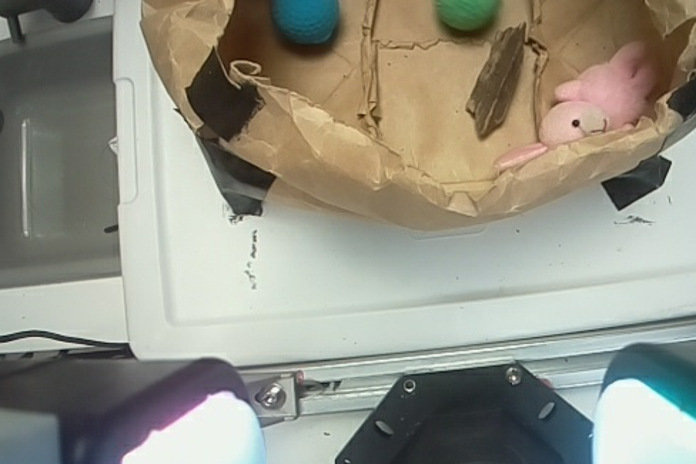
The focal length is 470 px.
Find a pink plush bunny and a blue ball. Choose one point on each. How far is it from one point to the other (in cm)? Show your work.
Pink plush bunny: pixel (605, 100), depth ≈ 26.4 cm
Blue ball: pixel (304, 2), depth ≈ 27.4 cm
Gap across the image ≈ 18.4 cm
Depth gap = 27.4 - 26.4 = 1.0 cm
Straight-line distance = √(gap across the image² + depth gap²) = √(18.4² + 1.0²) = 18.4 cm
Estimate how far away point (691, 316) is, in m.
0.289
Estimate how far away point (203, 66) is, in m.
0.177
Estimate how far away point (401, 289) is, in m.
0.291
